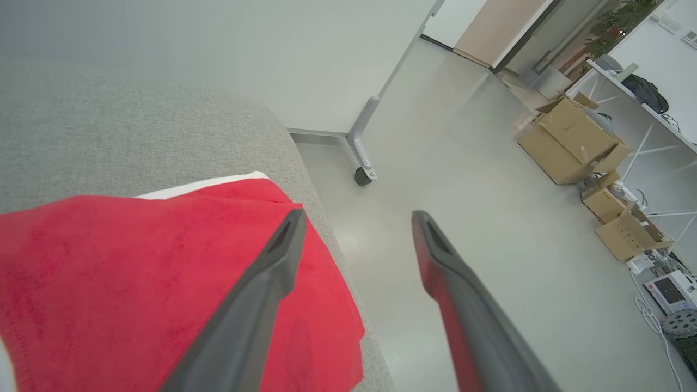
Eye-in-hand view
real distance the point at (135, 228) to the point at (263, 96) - 0.57 metres
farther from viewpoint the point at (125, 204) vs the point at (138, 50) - The point at (138, 50)
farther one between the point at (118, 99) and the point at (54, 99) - The point at (118, 99)
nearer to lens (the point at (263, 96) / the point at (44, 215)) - The point at (44, 215)
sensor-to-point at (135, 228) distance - 0.15 metres
